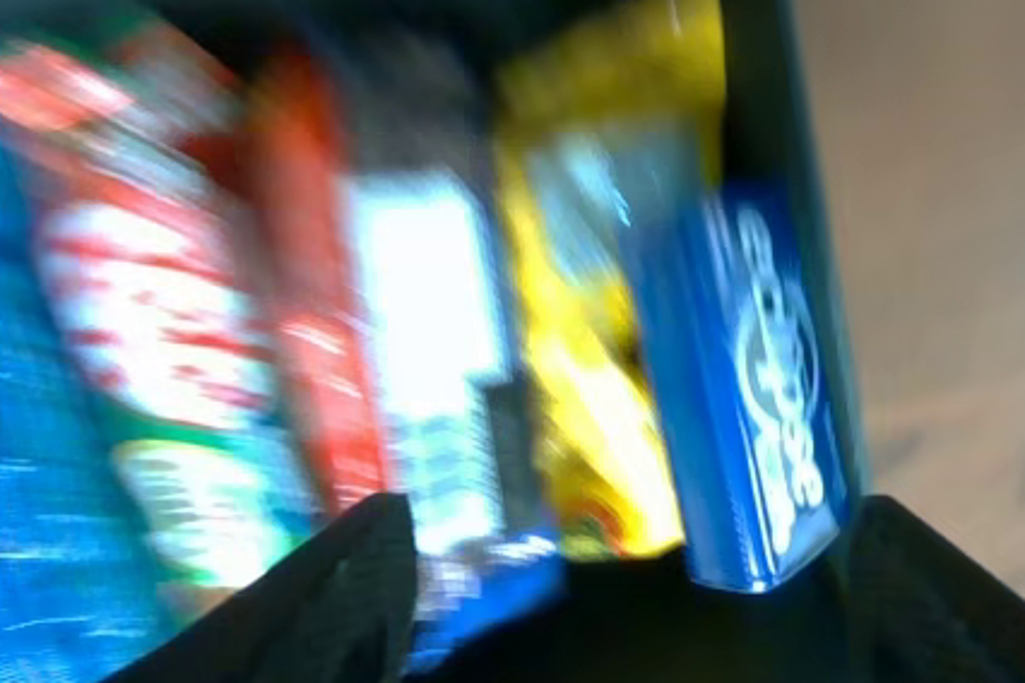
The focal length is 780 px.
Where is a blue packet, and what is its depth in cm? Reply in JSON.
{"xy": [727, 333], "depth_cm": 15.5}
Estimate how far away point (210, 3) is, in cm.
15.1
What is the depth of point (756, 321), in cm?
15.9
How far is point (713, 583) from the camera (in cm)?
16.0
